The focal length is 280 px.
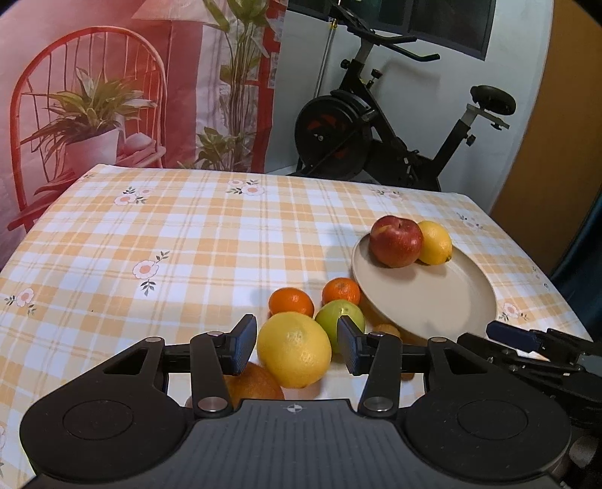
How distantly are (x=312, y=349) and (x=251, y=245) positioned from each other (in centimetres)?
18.0

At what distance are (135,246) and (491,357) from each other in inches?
14.91

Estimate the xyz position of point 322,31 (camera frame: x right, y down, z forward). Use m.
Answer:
(0.162, -1.301, 1.244)

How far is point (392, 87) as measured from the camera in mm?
1261

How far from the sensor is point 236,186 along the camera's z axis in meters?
0.453

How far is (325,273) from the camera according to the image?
1.051 feet

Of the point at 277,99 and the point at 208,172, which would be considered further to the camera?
the point at 277,99

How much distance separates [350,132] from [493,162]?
2.426 ft

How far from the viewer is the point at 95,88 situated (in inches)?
15.42

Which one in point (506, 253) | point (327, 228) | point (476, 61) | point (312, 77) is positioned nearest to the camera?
point (327, 228)

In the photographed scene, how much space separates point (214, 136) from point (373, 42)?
80.8 centimetres

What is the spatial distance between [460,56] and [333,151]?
0.872 metres

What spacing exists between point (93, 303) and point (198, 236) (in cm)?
15.4

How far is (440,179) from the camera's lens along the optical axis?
4.325 ft

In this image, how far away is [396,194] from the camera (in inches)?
20.63

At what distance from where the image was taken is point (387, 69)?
1220 millimetres

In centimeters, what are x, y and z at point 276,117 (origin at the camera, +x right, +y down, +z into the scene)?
(-10.1, -76.2, 141.6)

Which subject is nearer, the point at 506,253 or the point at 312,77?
the point at 506,253

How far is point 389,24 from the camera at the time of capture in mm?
1152

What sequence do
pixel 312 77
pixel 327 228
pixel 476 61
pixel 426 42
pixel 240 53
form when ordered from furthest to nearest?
1. pixel 312 77
2. pixel 426 42
3. pixel 476 61
4. pixel 240 53
5. pixel 327 228

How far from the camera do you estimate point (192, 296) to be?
26.5 centimetres

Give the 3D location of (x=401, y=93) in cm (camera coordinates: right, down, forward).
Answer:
(57.0, -86.8, 123.9)

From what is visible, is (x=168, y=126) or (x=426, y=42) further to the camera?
(x=426, y=42)
